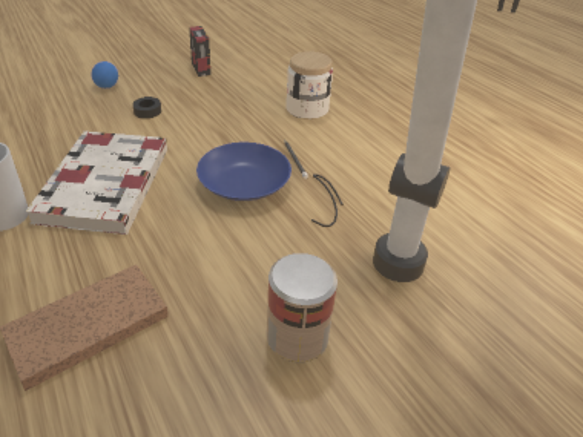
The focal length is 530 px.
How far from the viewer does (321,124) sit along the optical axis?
102.2 cm

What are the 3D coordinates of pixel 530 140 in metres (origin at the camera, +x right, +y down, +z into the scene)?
(0.433, -0.145, 1.014)

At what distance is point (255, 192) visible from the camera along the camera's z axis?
0.851m

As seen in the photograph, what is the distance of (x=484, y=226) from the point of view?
32.57 inches

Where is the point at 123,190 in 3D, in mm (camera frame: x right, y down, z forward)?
(-261, -43, 801)

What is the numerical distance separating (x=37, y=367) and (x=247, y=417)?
23.8cm

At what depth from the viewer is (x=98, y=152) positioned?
2.866 feet

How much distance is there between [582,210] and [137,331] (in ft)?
2.257

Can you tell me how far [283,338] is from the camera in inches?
23.70

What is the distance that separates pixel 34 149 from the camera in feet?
3.002

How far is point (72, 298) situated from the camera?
648 mm

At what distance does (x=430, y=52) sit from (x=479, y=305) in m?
0.365

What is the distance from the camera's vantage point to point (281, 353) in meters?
0.622

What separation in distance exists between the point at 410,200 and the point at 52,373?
0.461m

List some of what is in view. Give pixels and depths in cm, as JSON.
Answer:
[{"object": "can", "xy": [299, 307], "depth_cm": 55.9}, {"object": "jar", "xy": [309, 85], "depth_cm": 97.9}, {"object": "book", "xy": [100, 183], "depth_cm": 81.2}]
